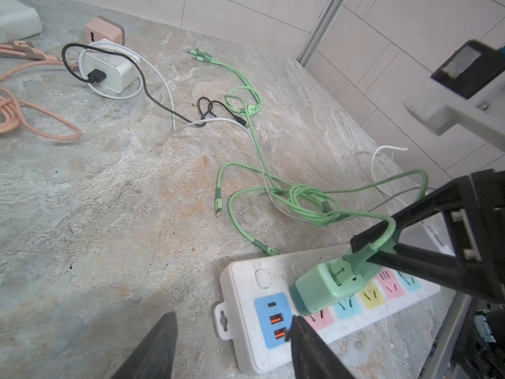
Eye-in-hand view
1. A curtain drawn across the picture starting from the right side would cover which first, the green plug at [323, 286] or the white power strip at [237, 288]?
The green plug.
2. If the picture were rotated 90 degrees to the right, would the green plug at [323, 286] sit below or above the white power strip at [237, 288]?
Below.
